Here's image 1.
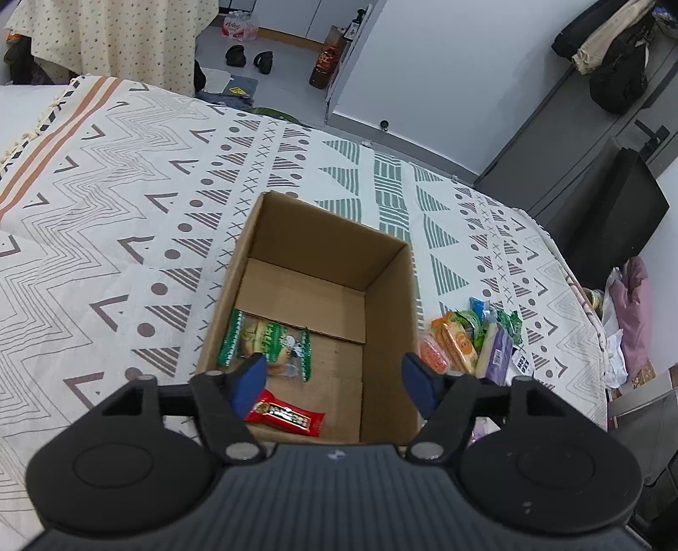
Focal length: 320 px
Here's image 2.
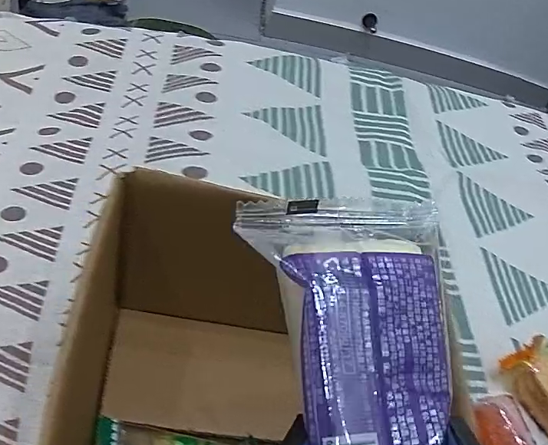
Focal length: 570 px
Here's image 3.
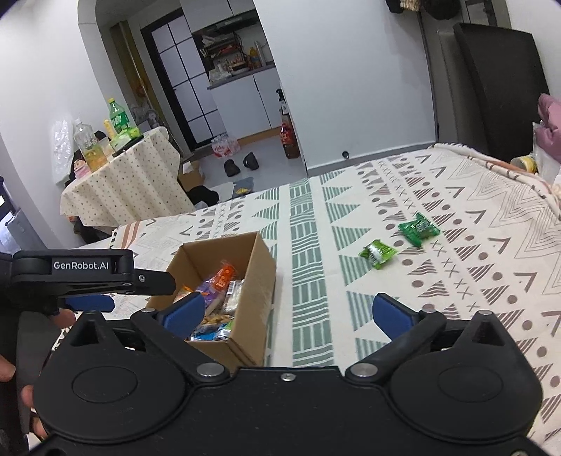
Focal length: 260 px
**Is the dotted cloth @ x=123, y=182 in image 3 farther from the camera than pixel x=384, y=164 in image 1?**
yes

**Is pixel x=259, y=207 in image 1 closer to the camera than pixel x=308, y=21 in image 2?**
yes

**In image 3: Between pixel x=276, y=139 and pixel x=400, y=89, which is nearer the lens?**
pixel x=400, y=89

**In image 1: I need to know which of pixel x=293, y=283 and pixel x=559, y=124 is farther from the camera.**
pixel x=559, y=124

